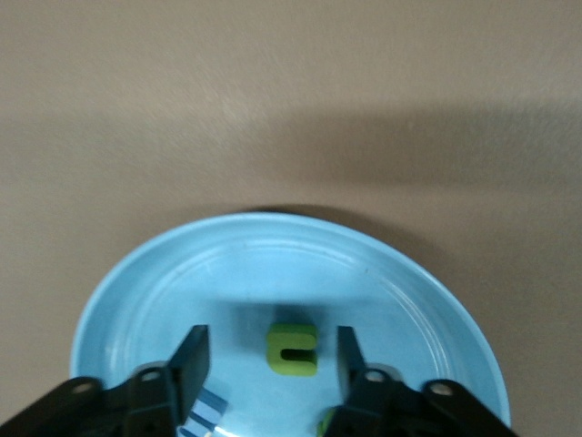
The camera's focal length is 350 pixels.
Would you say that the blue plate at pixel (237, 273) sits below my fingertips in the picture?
No.
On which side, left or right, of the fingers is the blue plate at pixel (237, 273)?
Left.
